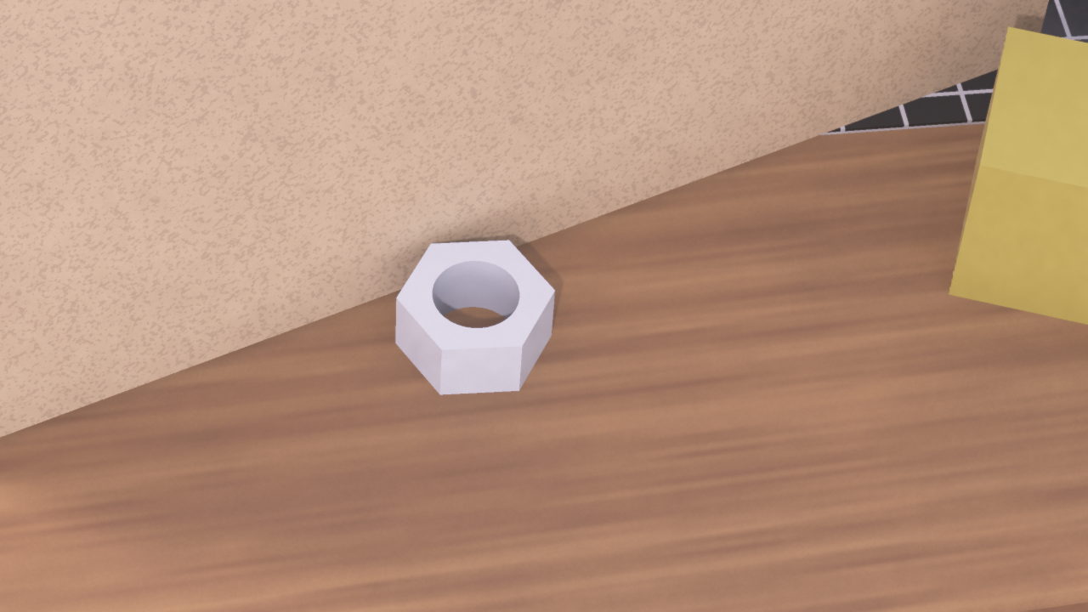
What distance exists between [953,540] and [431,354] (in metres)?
0.126

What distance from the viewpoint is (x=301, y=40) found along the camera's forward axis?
62.9 centimetres

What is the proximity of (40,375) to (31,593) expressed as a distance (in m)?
0.050

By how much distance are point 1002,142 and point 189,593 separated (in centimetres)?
21.3

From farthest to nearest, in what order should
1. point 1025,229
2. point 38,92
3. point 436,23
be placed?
1. point 1025,229
2. point 436,23
3. point 38,92

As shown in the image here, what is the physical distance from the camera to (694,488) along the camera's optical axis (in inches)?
26.74

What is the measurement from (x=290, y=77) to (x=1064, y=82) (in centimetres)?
18.9

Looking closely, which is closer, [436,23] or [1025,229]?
[436,23]

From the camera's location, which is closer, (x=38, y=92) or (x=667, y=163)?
(x=38, y=92)

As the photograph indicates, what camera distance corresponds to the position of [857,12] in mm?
719

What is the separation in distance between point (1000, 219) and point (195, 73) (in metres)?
0.197

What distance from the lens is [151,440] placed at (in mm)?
680

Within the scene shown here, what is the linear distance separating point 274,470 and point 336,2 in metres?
0.115

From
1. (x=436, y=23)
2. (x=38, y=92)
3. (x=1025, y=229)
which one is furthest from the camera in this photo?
(x=1025, y=229)

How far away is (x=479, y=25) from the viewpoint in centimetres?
65.4

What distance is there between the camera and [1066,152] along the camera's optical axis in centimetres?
68.8

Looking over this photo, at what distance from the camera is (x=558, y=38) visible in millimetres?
671

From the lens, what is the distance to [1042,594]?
66.5 cm

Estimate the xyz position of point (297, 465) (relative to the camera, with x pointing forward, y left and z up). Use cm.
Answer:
(67.8, 5.6, -3.6)

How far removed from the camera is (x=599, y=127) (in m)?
0.702

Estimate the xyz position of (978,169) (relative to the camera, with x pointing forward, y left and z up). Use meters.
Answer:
(0.685, -0.100, 0.031)

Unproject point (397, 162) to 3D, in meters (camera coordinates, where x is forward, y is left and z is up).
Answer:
(0.675, 0.033, 0.032)
